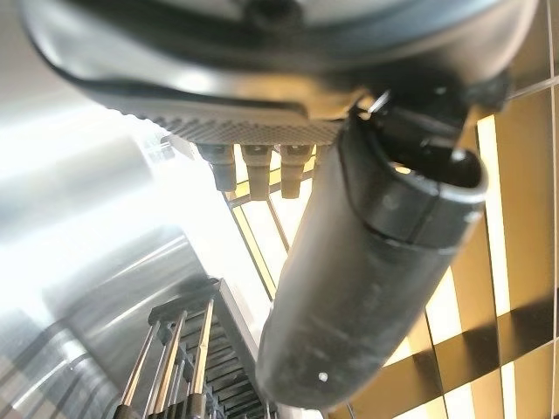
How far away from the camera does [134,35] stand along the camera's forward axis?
43mm

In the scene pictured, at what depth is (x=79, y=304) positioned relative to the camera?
0.301 meters

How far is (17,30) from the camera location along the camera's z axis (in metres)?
0.208

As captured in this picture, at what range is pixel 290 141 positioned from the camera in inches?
3.10

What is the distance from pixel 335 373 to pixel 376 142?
2.40 inches

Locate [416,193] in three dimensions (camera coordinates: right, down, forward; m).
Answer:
(0.022, -0.005, 0.047)

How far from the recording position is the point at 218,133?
7.2 centimetres

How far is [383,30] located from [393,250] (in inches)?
1.52

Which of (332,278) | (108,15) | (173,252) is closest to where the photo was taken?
(108,15)

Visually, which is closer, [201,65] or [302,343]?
[201,65]

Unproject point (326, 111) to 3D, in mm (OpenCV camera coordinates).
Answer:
(8, -24, 57)

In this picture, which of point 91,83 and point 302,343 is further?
point 302,343

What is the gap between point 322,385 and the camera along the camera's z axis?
7.6 centimetres

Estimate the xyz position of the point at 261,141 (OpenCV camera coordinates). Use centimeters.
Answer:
(-0.9, -2.4, 7.9)

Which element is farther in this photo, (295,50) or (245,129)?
(245,129)

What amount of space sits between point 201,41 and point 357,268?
0.051 m

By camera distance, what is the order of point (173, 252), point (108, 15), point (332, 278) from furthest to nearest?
point (173, 252)
point (332, 278)
point (108, 15)

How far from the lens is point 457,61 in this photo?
47mm

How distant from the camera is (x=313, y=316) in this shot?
67 mm

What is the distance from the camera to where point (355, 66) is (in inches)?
1.86

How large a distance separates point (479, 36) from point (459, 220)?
32mm

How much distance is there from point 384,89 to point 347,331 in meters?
0.054

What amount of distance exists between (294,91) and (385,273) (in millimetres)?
41
